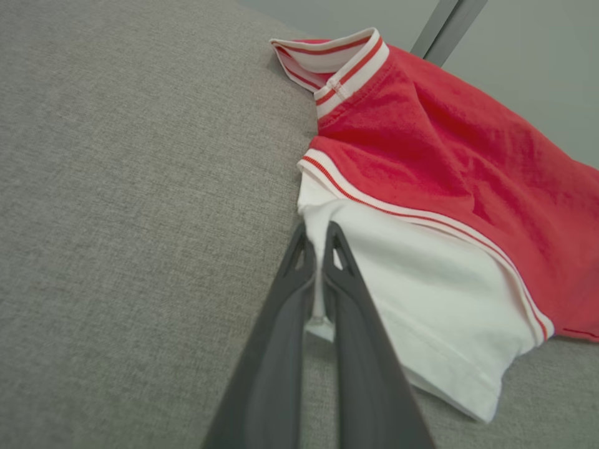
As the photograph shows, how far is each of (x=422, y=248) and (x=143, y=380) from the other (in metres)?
0.124

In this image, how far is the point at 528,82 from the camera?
597mm

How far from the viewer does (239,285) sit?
0.135m

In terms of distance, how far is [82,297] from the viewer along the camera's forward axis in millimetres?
115

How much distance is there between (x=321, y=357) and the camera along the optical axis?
130mm

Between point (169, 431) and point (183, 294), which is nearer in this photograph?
point (169, 431)

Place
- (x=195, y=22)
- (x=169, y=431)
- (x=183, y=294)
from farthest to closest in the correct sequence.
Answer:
(x=195, y=22) > (x=183, y=294) > (x=169, y=431)

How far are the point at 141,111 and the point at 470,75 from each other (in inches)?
26.48

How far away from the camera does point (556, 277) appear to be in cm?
17.7

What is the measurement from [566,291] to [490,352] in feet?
0.279

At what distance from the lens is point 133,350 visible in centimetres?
11.2

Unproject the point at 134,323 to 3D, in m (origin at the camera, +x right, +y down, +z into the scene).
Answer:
(-0.062, 0.038, 0.116)

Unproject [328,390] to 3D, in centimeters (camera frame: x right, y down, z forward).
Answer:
(1.2, 6.8, 12.4)

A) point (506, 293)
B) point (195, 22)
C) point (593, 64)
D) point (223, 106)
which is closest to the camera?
point (506, 293)

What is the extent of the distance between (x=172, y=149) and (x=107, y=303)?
0.084 meters

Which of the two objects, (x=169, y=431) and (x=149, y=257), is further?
(x=149, y=257)

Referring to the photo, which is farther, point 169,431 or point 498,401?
point 498,401

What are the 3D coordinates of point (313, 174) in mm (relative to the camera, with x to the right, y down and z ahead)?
(8, -29, 172)

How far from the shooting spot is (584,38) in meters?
0.520

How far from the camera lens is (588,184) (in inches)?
8.30

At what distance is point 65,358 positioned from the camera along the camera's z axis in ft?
0.344

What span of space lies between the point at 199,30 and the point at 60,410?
10.46 inches

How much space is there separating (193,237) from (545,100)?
80.7cm
